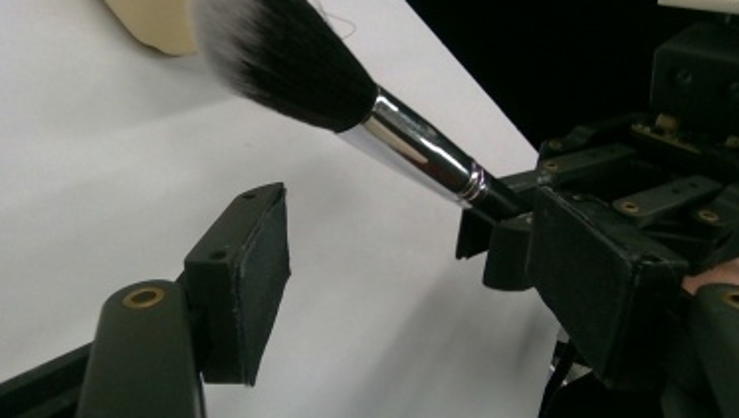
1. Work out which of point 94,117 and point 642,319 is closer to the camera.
Point 642,319
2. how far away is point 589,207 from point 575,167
About 3.4 in
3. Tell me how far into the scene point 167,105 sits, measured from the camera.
About 8.4 in
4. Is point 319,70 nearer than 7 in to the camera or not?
Yes
